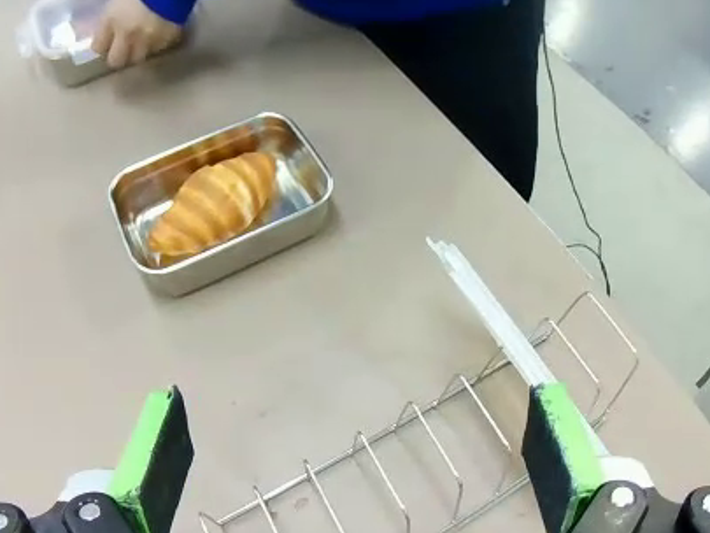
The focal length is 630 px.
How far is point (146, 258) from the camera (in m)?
0.570
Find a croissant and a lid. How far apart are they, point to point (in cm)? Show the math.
Croissant: at (218, 202), depth ≈ 55.8 cm
Lid: at (65, 18), depth ≈ 75.9 cm
Offset across the image ≈ 33.9 cm
Depth offset = 75.9 − 55.8 = 20.1 cm
Distance = √(offset across the image² + depth offset²) = √(33.9² + 20.1²) = 39.4 cm
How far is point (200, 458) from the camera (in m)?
0.456
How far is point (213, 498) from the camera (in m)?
0.436
